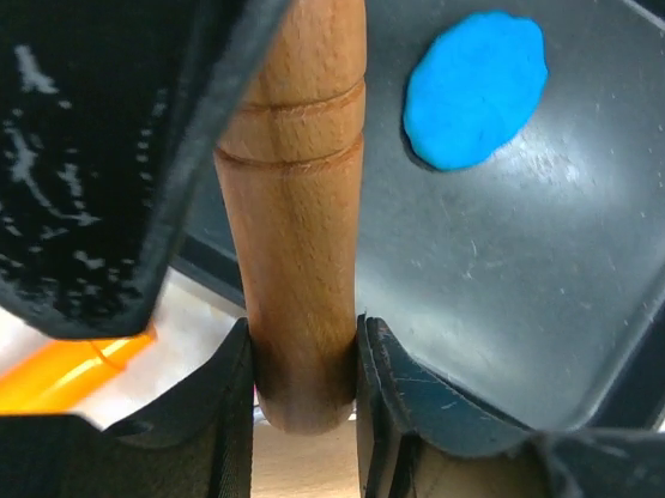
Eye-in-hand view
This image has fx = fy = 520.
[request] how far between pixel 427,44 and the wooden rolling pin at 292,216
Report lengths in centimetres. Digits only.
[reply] 19.6
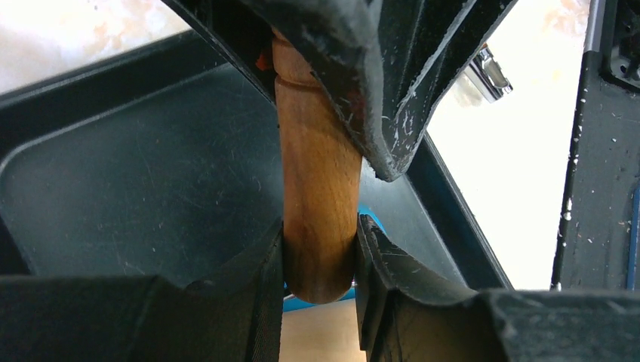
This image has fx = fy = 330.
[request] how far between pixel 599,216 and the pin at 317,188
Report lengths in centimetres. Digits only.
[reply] 27.0
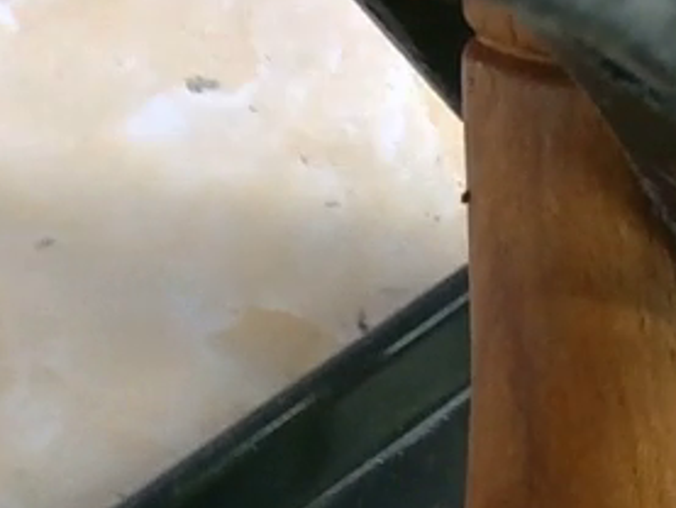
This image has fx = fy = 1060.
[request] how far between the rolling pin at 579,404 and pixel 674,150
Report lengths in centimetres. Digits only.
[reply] 4.2
